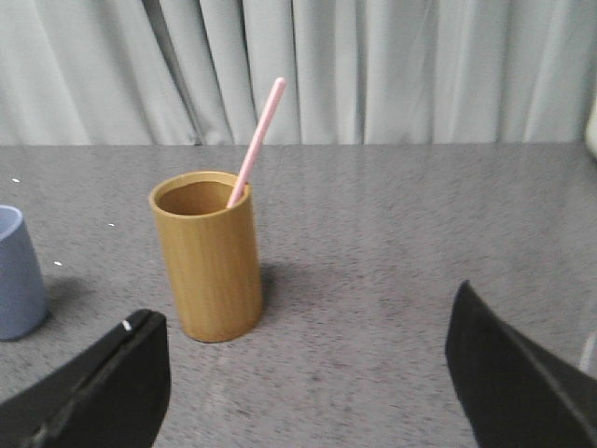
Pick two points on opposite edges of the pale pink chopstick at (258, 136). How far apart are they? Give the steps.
True span ≈ 10.9 cm
Opposite edges: (230, 207), (282, 77)
Apparent span = √((282 − 230)² + (207 − 77)²) = 140 px
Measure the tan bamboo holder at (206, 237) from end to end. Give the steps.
True span ≈ 15.0 cm
Opposite edges: (194, 172), (236, 336)
Apparent span = √((236 − 194)² + (336 − 172)²) = 169 px
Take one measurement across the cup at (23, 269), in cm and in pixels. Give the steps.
True span ≈ 11.0 cm
Opposite edges: (23, 218), (23, 335)
Apparent span = 335 − 218 = 117 px
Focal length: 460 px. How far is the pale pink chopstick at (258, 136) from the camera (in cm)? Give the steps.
Depth = focal length × true span ÷ apparent span = 460 × 10.9 ÷ 140 = 35.8 cm
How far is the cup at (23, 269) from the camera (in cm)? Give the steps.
Depth = focal length × true span ÷ apparent span = 460 × 11.0 ÷ 117 = 43.2 cm
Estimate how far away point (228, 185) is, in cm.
40.6
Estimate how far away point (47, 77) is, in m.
0.787
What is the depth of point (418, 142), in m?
0.781
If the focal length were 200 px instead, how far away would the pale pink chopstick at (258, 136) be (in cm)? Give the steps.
Depth = focal length × true span ÷ apparent span = 200 × 10.9 ÷ 140 = 15.6 cm
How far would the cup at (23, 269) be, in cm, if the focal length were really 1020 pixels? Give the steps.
Depth = focal length × true span ÷ apparent span = 1020 × 11.0 ÷ 117 = 95.9 cm
